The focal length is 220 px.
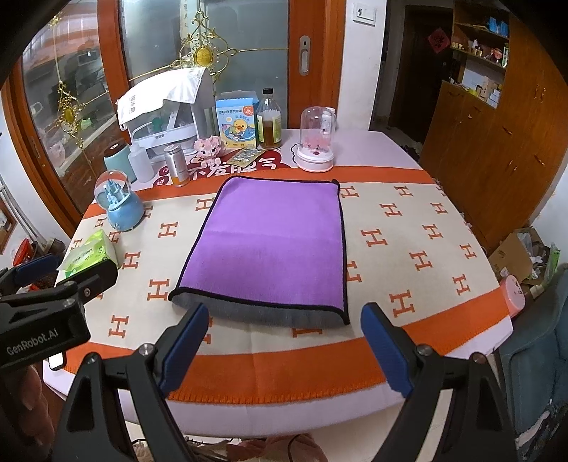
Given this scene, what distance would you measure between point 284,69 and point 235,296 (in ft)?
2.517

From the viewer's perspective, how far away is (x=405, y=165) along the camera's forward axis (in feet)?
2.023

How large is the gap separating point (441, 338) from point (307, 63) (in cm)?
88.3

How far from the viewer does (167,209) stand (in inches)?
18.80

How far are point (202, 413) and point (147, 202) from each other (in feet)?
1.702

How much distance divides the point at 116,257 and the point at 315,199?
0.482m

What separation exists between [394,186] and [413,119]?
273.1cm

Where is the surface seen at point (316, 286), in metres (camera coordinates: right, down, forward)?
(0.053, 0.070, 0.354)

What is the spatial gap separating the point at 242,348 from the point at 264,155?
535 mm

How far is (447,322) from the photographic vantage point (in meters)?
0.301

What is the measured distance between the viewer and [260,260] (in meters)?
0.385

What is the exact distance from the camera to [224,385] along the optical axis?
25.6 cm

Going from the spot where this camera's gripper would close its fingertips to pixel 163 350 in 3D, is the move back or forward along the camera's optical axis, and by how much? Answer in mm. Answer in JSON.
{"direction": "back", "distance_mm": 54}

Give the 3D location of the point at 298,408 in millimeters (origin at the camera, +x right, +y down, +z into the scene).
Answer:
(19, 227, 238)

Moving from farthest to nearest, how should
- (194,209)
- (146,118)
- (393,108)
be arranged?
(393,108), (146,118), (194,209)

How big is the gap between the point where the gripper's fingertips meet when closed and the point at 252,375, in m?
0.210

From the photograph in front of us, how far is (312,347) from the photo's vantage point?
29.5 cm

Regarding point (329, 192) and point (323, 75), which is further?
point (323, 75)

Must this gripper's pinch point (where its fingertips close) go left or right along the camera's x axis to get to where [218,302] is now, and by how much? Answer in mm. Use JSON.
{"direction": "left", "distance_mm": 103}

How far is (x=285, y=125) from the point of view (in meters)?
0.781

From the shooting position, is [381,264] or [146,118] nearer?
[381,264]

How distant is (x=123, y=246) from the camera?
407 millimetres

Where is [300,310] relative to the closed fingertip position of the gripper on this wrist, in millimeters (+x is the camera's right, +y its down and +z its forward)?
(22, 59, 176)

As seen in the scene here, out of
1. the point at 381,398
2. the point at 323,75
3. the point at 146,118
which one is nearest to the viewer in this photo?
the point at 381,398

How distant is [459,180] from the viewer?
145.1cm

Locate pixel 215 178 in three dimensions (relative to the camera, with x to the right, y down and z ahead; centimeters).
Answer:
(-18.7, -17.6, 54.7)

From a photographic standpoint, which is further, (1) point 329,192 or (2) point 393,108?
(2) point 393,108
